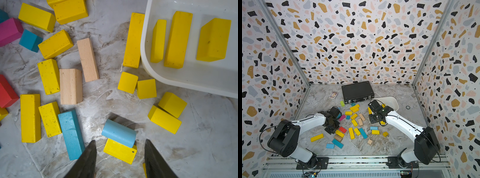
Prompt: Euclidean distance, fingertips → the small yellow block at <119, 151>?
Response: The straight-line distance between the gripper tips and the small yellow block at <119, 151> is 4.5 inches.

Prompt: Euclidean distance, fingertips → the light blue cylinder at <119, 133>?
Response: The straight-line distance between the gripper tips and the light blue cylinder at <119, 133> is 3.3 inches.

